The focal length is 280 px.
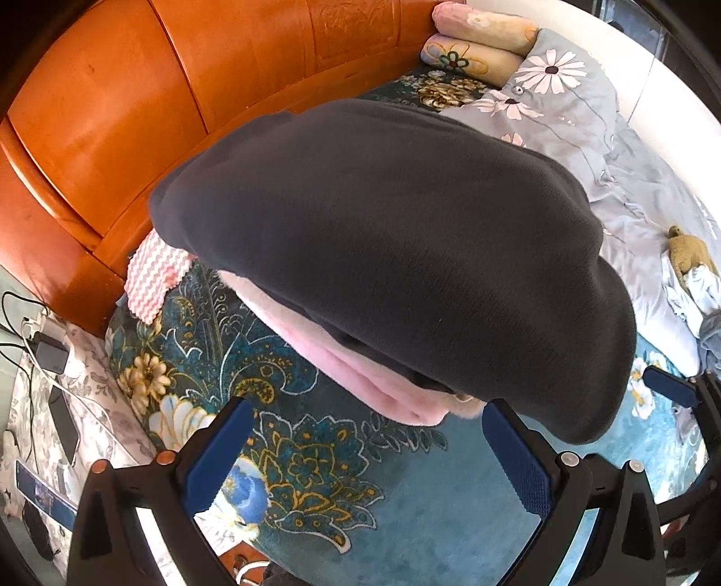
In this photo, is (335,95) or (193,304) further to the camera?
(335,95)

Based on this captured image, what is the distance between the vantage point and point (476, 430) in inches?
10.52

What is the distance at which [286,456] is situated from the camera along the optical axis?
0.27m

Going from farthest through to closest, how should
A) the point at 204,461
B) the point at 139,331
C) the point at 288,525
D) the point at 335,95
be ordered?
the point at 335,95 → the point at 139,331 → the point at 288,525 → the point at 204,461

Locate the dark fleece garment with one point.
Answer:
(388, 253)

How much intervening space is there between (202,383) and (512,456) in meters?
0.35

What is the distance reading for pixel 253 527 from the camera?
0.743ft

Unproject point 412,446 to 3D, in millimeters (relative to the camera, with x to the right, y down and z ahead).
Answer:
(54, 144, 266)

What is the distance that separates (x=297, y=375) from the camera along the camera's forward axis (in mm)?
307

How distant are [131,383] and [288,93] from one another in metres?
0.66

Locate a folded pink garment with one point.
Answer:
(361,374)

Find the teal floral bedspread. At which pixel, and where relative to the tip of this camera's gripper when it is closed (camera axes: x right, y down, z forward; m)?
[316,460], offset (-0.049, 0.126, 0.134)

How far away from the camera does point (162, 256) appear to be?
1.162 ft

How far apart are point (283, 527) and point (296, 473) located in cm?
7.2

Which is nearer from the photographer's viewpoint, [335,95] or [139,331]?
[139,331]

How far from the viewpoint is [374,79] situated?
2.061ft

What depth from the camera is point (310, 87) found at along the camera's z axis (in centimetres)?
50.0

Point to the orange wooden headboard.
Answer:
(135, 113)

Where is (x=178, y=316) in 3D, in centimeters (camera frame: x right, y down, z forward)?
(-27.2, 0.8, 34.3)

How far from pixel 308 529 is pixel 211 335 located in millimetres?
272

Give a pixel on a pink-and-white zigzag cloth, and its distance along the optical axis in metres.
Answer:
(153, 275), 0.350 metres

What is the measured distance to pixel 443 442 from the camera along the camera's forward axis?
0.870ft
